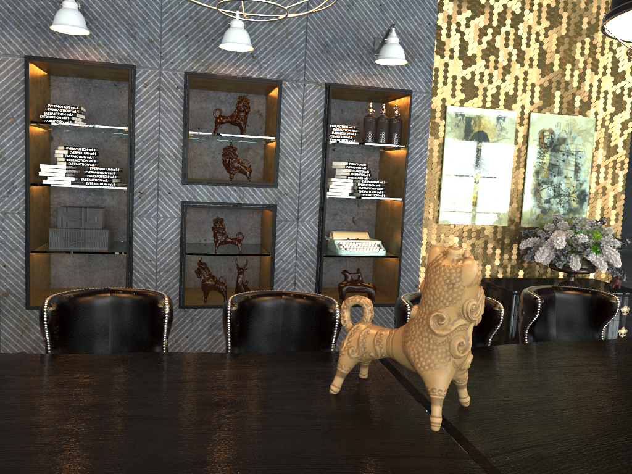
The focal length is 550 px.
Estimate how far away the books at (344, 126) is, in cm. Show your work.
Edges: (330, 126), (358, 127)
Actual span ≈ 23.8 cm
Span in pixels = sqrt((358 - 330)^2 + (127 - 126)^2) = 28 px
Distance = focal length * actual span / span in pixels = 550 * 23.8 / 28 = 467.5 cm
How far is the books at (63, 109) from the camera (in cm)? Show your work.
Edges: (46, 108), (85, 110)
Actual span ≈ 29.8 cm
Span in pixels = sqrt((85 - 46)^2 + (110 - 108)^2) = 39 px
Distance = focal length * actual span / span in pixels = 550 * 29.8 / 39 = 420.3 cm
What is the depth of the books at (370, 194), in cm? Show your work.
Edges: (355, 194), (386, 194)
Actual span ≈ 27.1 cm
Span in pixels = 386 - 355 = 31 px
Distance = focal length * actual span / span in pixels = 550 * 27.1 / 31 = 480.8 cm
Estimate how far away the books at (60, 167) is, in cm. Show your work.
Edges: (39, 165), (76, 167)
Actual span ≈ 27.9 cm
Span in pixels = sqrt((76 - 39)^2 + (167 - 165)^2) = 37 px
Distance = focal length * actual span / span in pixels = 550 * 27.9 / 37 = 414.7 cm
